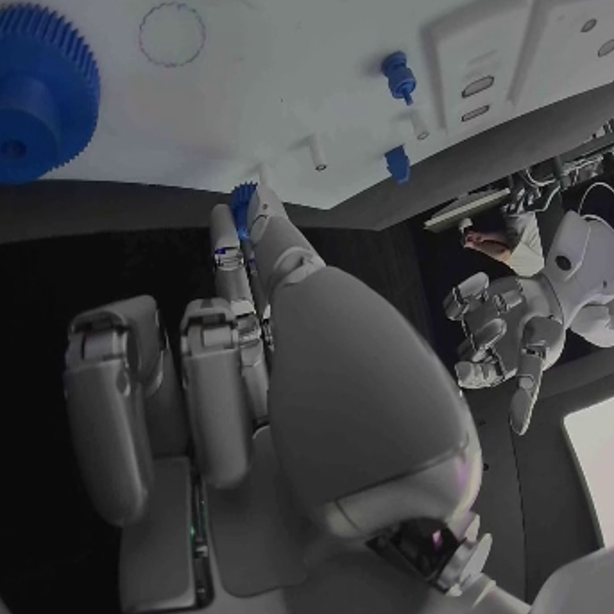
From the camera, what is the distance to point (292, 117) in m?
0.117

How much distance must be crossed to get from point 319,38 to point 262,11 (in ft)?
0.091

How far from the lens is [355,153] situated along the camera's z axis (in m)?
0.180

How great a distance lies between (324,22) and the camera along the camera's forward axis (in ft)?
0.212

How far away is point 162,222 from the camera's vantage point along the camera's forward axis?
18.9 cm

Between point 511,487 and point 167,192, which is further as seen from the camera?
point 511,487

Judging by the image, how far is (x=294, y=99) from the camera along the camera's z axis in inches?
4.08

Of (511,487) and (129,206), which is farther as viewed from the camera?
(511,487)

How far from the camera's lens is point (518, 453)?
1508 millimetres

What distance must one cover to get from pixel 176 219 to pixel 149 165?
90 millimetres

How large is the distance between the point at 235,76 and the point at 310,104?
1.86 inches

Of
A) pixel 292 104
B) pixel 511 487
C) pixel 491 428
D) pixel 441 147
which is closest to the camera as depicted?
pixel 292 104

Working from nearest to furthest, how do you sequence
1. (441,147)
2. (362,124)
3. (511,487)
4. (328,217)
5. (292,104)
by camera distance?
(292,104) → (362,124) → (441,147) → (328,217) → (511,487)

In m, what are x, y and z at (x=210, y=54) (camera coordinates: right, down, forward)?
(-0.038, -0.074, 0.065)

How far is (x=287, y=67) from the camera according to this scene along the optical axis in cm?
8.3

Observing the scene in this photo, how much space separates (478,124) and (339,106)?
0.495 feet

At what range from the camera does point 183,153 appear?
113 mm

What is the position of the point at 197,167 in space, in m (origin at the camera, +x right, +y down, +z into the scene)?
(-0.070, -0.068, 0.131)

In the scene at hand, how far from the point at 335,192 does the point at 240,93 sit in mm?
183

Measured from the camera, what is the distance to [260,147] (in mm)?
136

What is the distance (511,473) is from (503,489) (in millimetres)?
164

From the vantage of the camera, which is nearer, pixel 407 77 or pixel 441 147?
pixel 407 77

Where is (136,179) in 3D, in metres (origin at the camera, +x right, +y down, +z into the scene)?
(-0.103, -0.058, 0.115)
